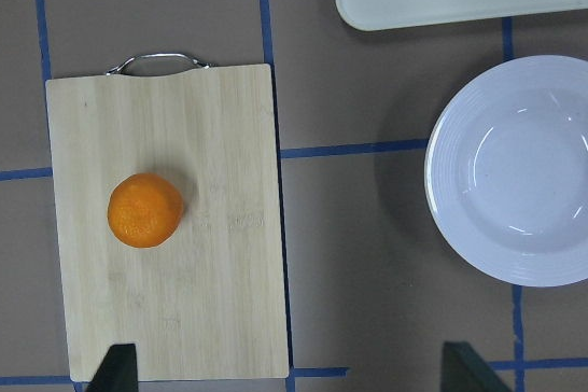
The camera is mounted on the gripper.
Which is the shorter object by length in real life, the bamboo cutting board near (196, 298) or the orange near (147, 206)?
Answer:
The orange.
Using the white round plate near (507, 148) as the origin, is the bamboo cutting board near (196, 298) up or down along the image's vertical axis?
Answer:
Down.
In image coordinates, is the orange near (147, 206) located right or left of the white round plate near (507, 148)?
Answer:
Left.
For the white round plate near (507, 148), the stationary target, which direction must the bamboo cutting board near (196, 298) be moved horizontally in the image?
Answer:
Right.
